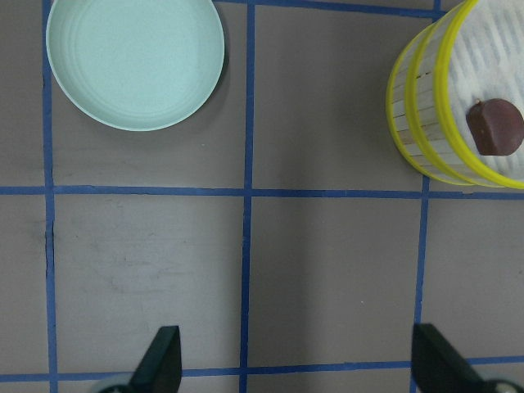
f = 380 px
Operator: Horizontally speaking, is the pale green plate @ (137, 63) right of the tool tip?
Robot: no
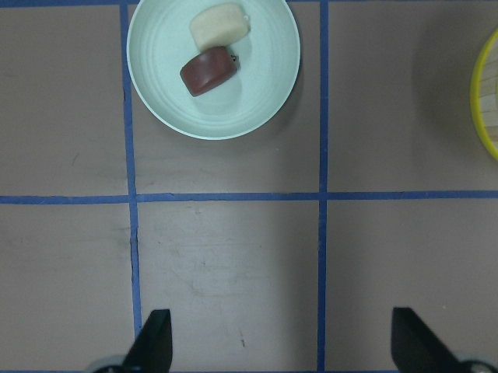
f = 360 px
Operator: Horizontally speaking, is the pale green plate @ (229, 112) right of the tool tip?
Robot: no
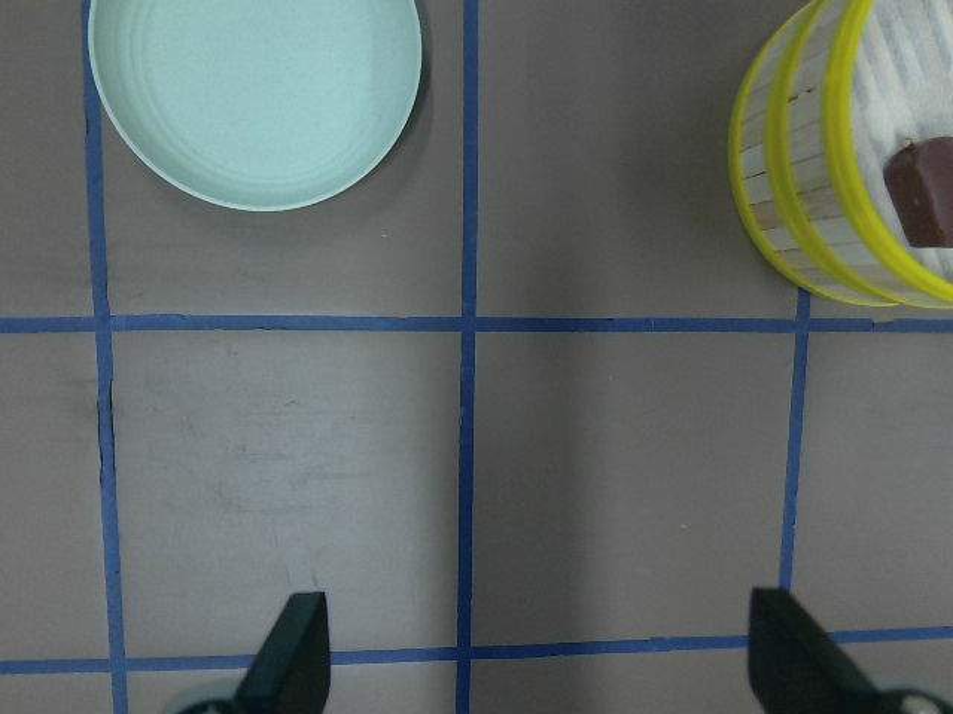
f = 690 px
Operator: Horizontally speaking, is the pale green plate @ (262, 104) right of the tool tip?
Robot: no
